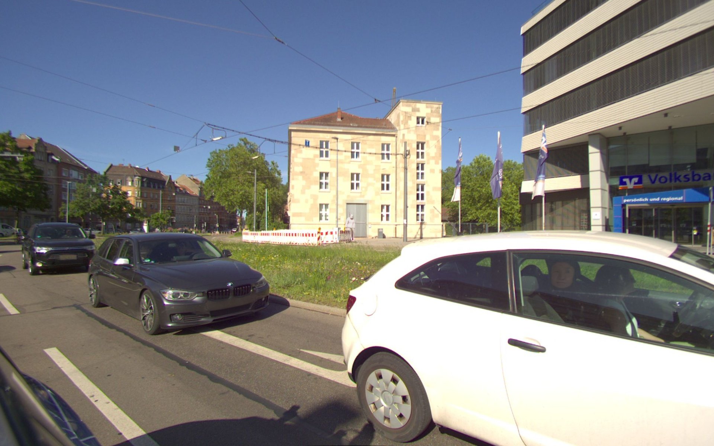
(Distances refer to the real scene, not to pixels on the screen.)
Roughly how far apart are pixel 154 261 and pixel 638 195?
1204 inches

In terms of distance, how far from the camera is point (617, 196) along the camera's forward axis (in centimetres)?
2684

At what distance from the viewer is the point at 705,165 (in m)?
28.5

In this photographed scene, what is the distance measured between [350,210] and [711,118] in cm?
3047

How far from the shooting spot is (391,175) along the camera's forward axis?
142 feet

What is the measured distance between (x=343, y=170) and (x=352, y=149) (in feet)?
11.8

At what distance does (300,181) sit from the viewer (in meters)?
41.5

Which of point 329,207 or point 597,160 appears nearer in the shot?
point 597,160

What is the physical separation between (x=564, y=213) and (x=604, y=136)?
736cm

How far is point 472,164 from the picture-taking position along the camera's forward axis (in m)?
69.5

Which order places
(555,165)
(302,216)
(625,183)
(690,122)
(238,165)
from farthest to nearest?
(238,165) → (302,216) → (555,165) → (625,183) → (690,122)

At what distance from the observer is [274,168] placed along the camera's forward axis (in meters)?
69.3

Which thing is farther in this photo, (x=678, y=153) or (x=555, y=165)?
(x=555, y=165)

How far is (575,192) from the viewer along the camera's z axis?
32010 mm

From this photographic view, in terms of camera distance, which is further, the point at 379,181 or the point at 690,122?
the point at 379,181

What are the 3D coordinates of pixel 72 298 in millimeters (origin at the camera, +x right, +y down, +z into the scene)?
(-6063, 1618, 8072)

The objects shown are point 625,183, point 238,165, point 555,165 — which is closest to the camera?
point 625,183

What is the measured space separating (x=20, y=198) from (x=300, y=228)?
3591 cm

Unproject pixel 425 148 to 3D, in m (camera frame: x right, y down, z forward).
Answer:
(8.54, -8.24, 42.67)

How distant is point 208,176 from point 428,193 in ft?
132

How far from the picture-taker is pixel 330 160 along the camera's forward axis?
4217cm

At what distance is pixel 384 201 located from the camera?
141 feet

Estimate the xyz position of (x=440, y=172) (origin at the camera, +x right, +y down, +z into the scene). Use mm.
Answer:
(10286, -5555, 42862)
